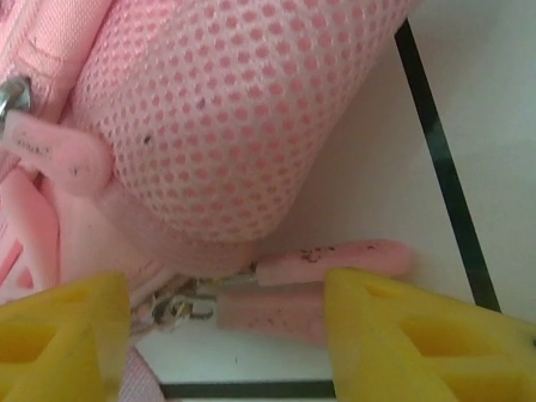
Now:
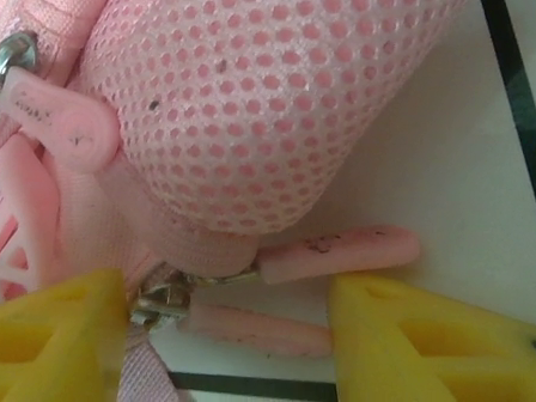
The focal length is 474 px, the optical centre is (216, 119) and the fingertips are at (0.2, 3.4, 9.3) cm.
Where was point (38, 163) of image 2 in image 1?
[38, 193]
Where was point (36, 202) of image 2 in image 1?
[38, 227]
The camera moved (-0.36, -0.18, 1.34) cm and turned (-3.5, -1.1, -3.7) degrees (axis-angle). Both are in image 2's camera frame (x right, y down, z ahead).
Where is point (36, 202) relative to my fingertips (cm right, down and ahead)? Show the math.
Same point in image 1: (38, 227)
Lens distortion: small
Without the rotation = (38, 227) rotated by (3.5, 1.1, 3.7) degrees = (45, 185)
Disparity in y = 185 − 202 = -17 px
Pixels from centre = 185 − 119 = 66 px
Depth = (focal length × move down − pixels from centre × move ahead) / disparity = (474 × (-0.18) − 66 × 1.34) / (-17) = (-85.32 − 88.44) / (-17) = -173.76 / (-17) = 10.2 cm
Right of the camera = (x − centre x) × depth / focal length = (36 − 216) × 10.2 / 474 = -3.9 cm
Down from the camera = (y − centre y) × depth / focal length = (202 − 119) × 10.2 / 474 = 1.8 cm
Offset = (right, down, depth) − fingertips = (-3.9, 1.8, 10.2) − (0.2, 3.4, 9.3) = (-4.1, -1.6, 0.9) cm
Between the fingers? no
